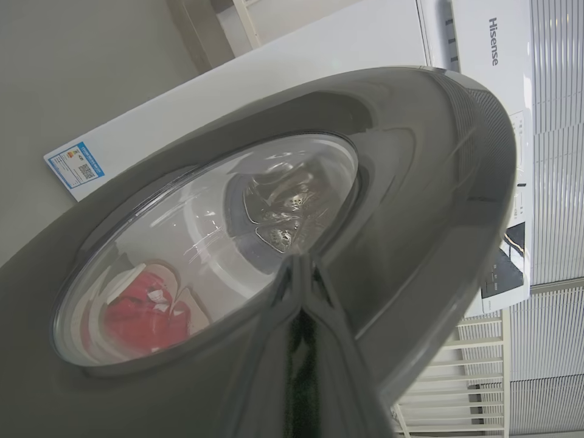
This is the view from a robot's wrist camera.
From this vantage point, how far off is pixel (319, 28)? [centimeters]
About 37.7 cm
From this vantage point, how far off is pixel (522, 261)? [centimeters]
About 49.0 cm
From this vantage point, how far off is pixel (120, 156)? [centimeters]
About 52.9 cm
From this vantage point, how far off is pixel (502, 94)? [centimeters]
About 39.1 cm
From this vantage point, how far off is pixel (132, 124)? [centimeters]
About 49.5 cm
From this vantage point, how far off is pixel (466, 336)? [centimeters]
About 170.0 cm
